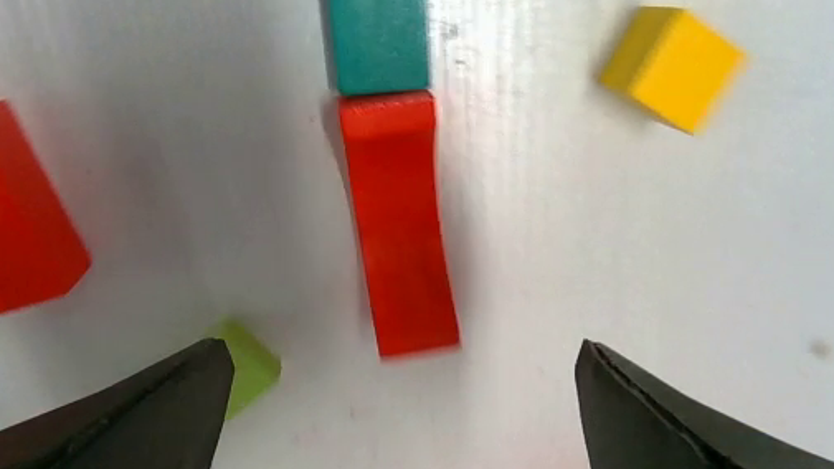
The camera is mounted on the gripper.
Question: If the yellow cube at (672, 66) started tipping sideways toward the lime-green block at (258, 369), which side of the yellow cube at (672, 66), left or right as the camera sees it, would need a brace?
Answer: left

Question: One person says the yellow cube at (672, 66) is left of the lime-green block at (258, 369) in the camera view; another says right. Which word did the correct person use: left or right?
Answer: right

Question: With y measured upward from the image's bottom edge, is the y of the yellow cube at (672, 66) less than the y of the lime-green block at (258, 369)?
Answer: no

